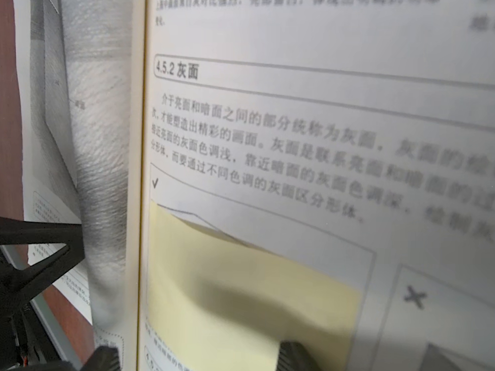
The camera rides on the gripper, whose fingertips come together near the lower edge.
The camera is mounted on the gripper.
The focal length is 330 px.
Q: What move do the gripper fingers need, in their own frame, to reach the page @ (420, 96)?
A: It's 1.7in to the right, 2.8in up and 0.1in forward.
